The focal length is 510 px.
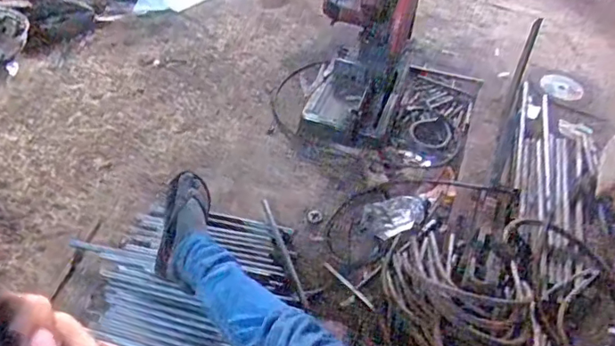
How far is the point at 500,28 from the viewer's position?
80.52 inches

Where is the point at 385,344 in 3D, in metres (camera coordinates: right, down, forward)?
(0.156, 0.345, 1.028)

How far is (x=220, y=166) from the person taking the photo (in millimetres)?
1386

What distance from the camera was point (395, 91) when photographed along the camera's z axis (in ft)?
5.189

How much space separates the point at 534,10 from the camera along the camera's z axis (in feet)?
7.073

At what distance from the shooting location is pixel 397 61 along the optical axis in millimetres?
1638

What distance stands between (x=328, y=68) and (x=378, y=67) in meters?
0.157

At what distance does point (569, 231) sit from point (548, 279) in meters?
0.145

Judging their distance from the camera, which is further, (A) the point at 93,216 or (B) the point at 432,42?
(B) the point at 432,42

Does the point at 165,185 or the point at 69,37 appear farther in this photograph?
the point at 69,37

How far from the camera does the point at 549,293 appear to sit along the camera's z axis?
46.22 inches

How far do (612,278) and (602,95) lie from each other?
35.06 inches

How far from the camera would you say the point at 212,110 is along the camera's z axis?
159.4 cm

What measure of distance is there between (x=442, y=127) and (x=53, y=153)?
1.120 m

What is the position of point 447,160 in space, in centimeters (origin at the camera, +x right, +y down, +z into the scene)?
(39.9, -3.4, 147.2)

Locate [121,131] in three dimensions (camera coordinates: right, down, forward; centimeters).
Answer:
(-53.8, -12.0, 148.0)

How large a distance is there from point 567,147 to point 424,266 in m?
0.795

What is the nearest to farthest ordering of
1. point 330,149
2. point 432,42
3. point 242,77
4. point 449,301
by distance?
point 449,301
point 330,149
point 242,77
point 432,42

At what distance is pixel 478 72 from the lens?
5.911 feet

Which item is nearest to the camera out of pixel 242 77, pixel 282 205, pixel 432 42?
pixel 282 205

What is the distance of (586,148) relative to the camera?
1.553 metres

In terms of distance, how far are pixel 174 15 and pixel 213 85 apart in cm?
54.4
